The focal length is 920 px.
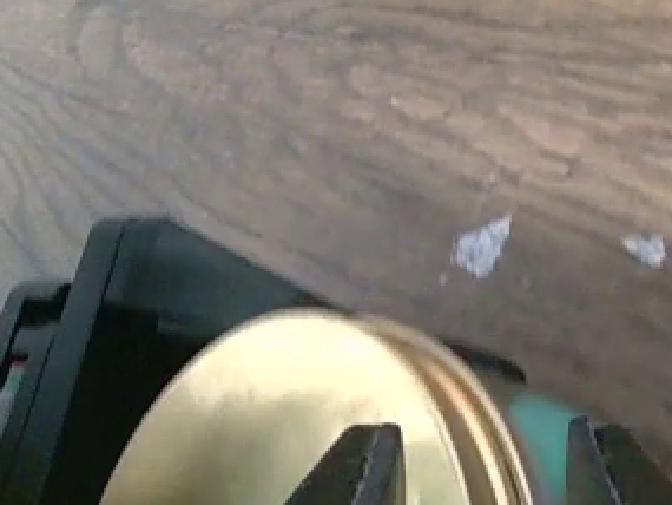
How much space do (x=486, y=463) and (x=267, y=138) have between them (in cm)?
18.6

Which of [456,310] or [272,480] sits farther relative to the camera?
[456,310]

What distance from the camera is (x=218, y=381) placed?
15.0cm

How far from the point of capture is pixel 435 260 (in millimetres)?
220

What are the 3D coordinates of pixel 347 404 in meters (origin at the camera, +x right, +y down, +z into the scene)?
(0.002, 0.021, 0.130)

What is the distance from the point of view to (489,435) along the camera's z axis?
0.12m

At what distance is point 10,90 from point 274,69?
20.0 centimetres

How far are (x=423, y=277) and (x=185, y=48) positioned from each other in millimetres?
168

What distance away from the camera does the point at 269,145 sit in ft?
0.94

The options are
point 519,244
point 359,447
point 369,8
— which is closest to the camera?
point 359,447

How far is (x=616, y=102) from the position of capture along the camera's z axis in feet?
0.65

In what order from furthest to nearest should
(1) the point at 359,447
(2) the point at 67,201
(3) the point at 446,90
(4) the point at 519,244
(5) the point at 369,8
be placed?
(2) the point at 67,201 → (5) the point at 369,8 → (3) the point at 446,90 → (4) the point at 519,244 → (1) the point at 359,447

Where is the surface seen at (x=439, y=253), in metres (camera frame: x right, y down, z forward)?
(0.025, 0.000, 0.220)

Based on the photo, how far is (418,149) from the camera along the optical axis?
0.24 meters

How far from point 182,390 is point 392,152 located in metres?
0.11

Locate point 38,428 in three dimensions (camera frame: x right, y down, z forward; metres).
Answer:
(-0.054, 0.032, 0.183)

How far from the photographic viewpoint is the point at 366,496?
0.259 feet

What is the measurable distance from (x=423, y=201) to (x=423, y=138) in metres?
0.02

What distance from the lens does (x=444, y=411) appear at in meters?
0.12

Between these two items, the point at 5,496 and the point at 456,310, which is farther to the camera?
the point at 456,310

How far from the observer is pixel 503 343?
0.20 metres

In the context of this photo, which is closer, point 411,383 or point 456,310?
point 411,383
